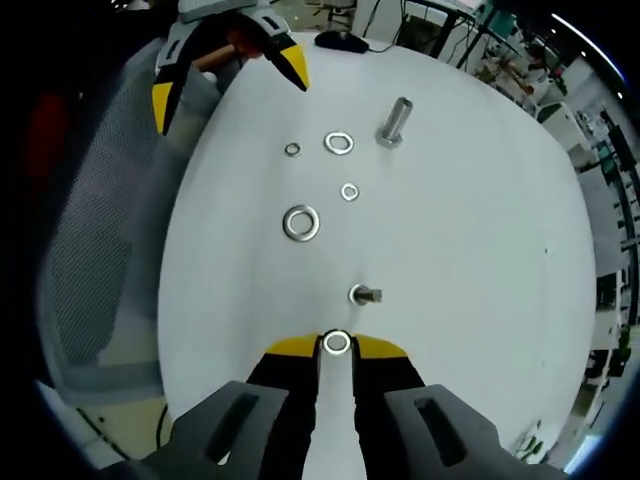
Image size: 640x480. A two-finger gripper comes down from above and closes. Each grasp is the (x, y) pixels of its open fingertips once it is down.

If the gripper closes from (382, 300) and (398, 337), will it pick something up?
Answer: No

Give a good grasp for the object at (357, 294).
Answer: [[347, 269], [386, 320]]

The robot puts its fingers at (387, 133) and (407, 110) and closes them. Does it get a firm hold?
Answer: Yes

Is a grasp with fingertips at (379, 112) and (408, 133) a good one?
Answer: Yes

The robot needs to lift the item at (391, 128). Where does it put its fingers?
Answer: [[373, 108], [420, 132]]

